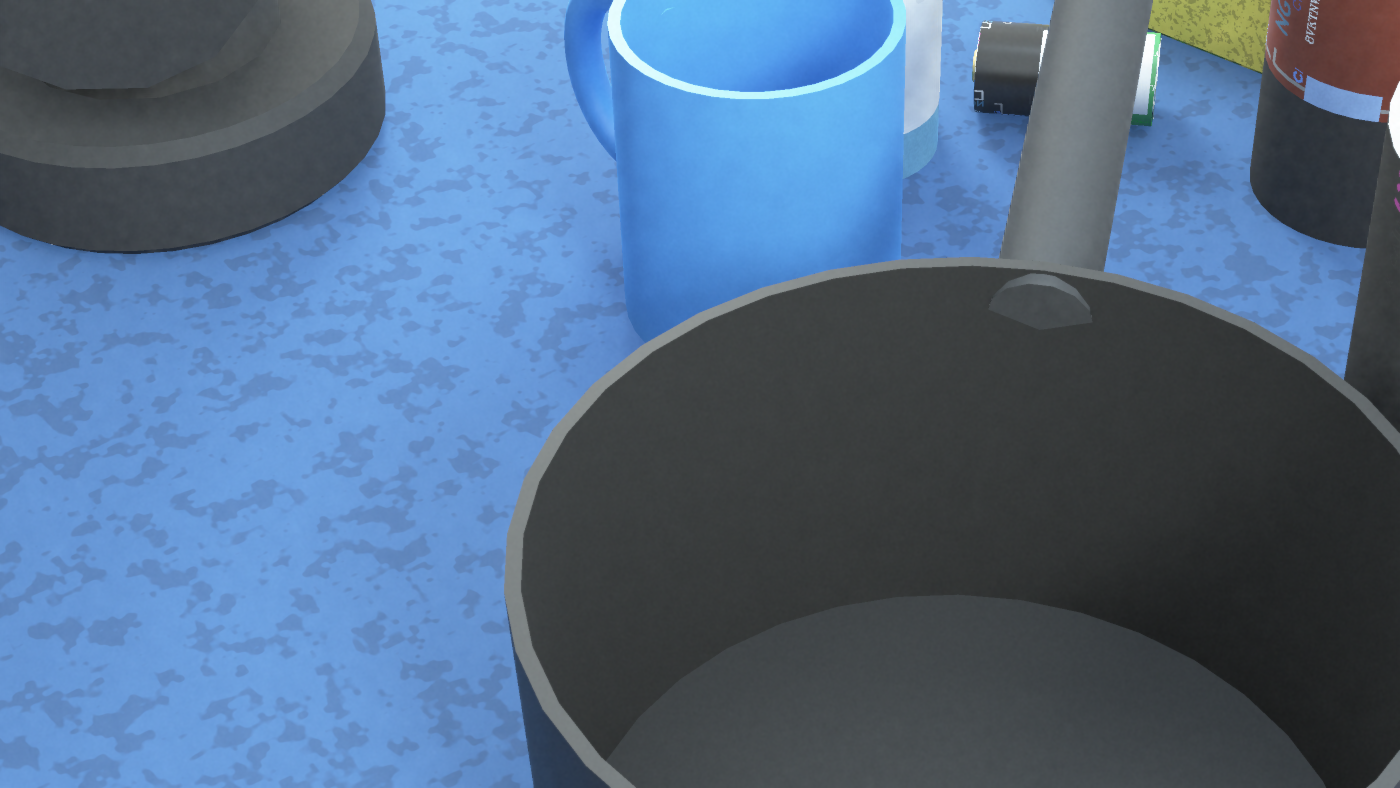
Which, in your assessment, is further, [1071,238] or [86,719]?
[86,719]

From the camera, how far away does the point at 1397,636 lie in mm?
483

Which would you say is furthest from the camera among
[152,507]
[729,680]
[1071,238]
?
[152,507]

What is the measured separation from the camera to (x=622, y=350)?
0.653 m

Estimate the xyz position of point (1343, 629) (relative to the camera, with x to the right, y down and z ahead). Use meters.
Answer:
(0.128, 0.047, 0.508)

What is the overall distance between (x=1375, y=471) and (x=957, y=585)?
4.69 inches

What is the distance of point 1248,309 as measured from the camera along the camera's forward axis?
658 mm

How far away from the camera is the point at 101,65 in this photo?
26.03 inches

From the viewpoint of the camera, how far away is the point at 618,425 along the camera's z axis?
502 mm

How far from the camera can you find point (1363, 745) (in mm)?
507

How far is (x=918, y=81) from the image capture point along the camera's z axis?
27.14 inches

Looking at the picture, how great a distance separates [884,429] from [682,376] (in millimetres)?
55

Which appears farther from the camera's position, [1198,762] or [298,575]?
[298,575]

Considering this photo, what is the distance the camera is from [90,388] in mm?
649

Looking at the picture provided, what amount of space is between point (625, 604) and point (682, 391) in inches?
1.89

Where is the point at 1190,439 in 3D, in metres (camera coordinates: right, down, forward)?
(0.101, 0.009, 0.526)

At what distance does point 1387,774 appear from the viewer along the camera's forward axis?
413mm

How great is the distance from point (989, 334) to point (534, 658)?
0.456 feet

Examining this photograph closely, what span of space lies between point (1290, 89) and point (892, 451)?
0.598ft

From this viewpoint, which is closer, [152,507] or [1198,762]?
[1198,762]

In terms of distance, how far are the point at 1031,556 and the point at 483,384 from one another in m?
0.155

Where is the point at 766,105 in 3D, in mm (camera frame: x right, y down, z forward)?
(15, -66, 588)

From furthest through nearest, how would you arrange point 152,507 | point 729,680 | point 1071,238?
point 152,507 > point 729,680 > point 1071,238
